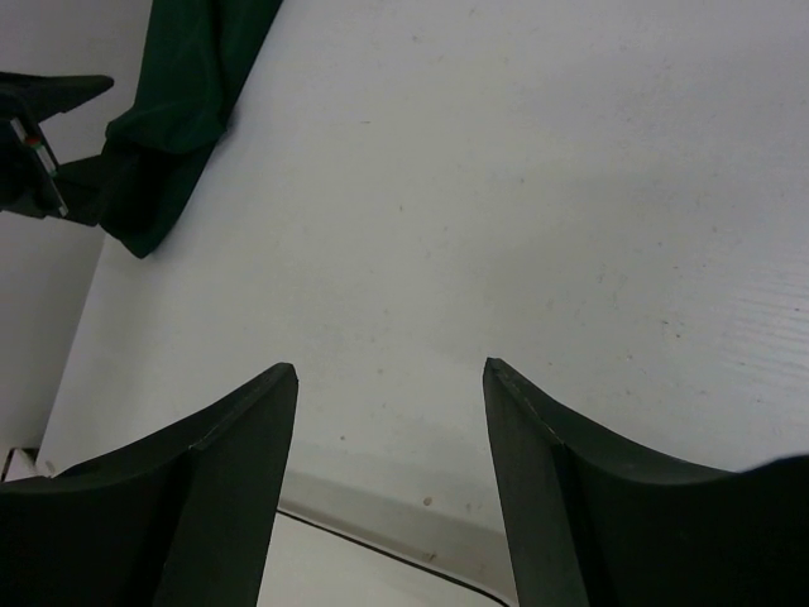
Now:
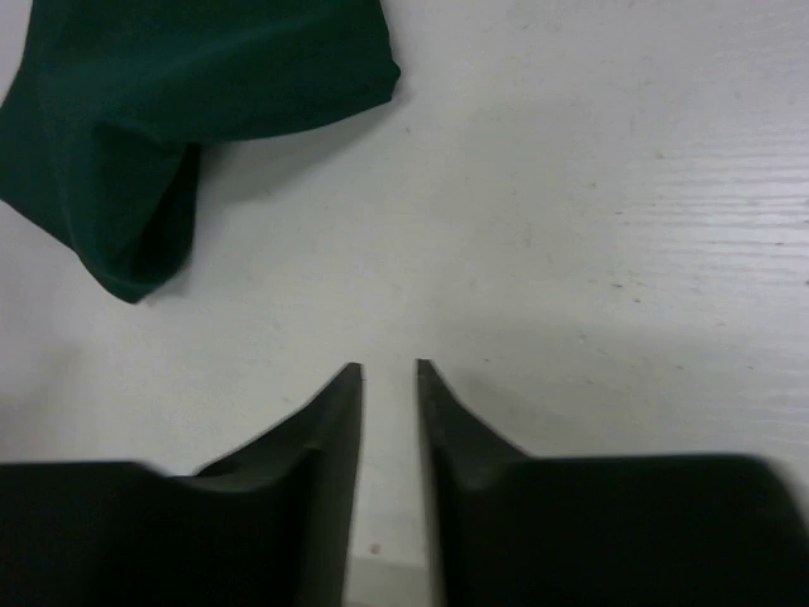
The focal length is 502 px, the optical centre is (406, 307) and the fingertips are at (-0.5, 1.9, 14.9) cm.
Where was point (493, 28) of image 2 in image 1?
[603, 116]
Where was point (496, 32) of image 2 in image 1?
[605, 119]
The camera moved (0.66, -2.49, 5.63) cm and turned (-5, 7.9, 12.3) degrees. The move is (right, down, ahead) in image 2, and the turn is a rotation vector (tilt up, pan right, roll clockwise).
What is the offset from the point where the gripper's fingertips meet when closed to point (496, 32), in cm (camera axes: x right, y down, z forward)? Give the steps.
Same point in image 1: (605, 119)
Lens distortion: small, but the parallax is too slight for a reliable depth
Estimated depth: about 18.4 cm
Right of the camera = (x - centre x) * depth / focal length = (496 - 406) * 18.4 / 502 = 3.3 cm
Down from the camera = (y - centre y) * depth / focal length = (32 - 307) * 18.4 / 502 = -10.1 cm
From the fingertips = (right, down, depth) - fingertips = (3.3, -10.1, 18.4) - (-0.5, 1.9, 14.9) = (3.8, -12.0, 3.5) cm
Would the fingertips close on that exact spot? no
